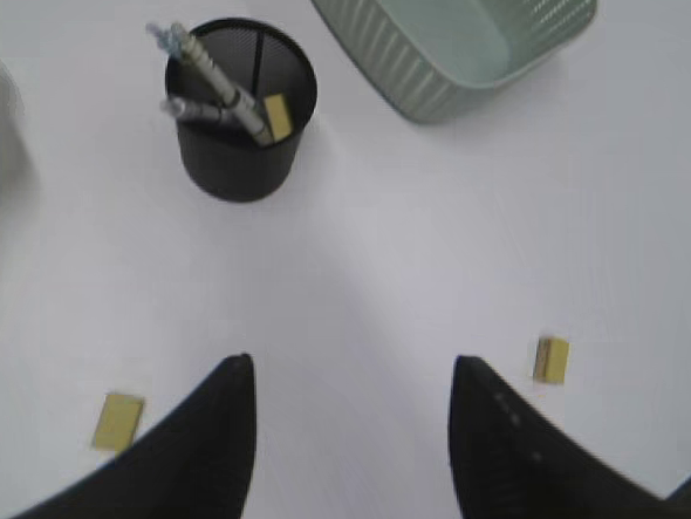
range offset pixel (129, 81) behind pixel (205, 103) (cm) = 8.0
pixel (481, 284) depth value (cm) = 42.9
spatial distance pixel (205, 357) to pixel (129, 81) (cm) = 19.8
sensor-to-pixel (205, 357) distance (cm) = 37.4
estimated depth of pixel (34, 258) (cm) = 36.3
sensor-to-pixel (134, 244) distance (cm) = 37.8
